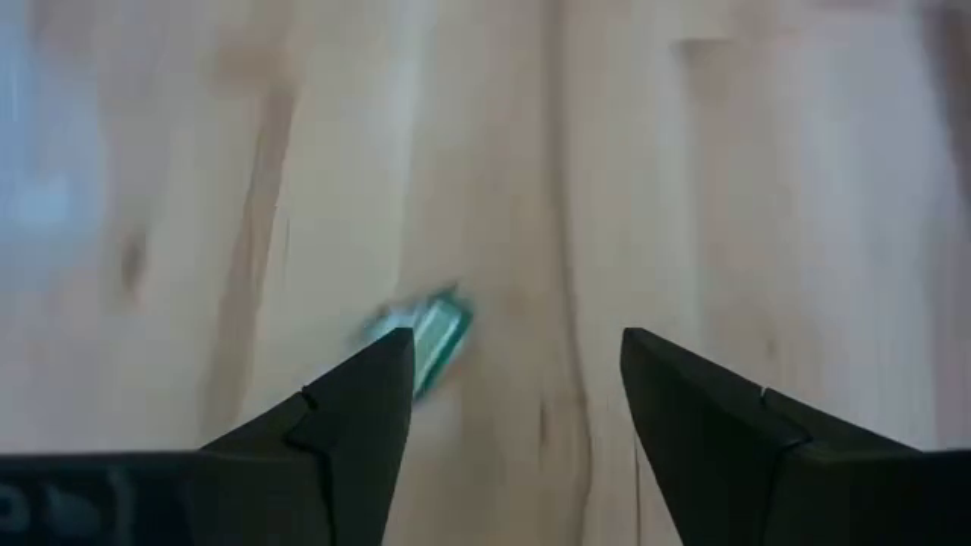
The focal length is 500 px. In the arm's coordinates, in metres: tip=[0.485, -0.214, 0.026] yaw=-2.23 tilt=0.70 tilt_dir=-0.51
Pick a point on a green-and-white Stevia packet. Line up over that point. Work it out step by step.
Green-and-white Stevia packet: pixel (428, 337)
Where the gripper would land: (534, 373)
Offset right in the picture ≈ -0.027 m
Offset up in the picture ≈ 0.008 m
Picture right, in the arm's axes = (cos(yaw), sin(yaw)) = (cos(-2.23), sin(-2.23)) = (-0.612, -0.790)
Picture up, in the arm's axes = (-sin(yaw), cos(yaw)) = (0.790, -0.612)
Move = offset right × picture right + offset up × picture up = -0.027 × (-0.612, -0.790) + 0.008 × (0.790, -0.612) = (0.023, 0.016) m
New position = tip + move = (0.485, -0.214) + (0.023, 0.016) = (0.508, -0.198) m
Length of the move = √(0.023² + 0.016²) = 0.028 m
Lined up to begin with (within 0.02 m)? 0.028 ≥ 0.02, so no
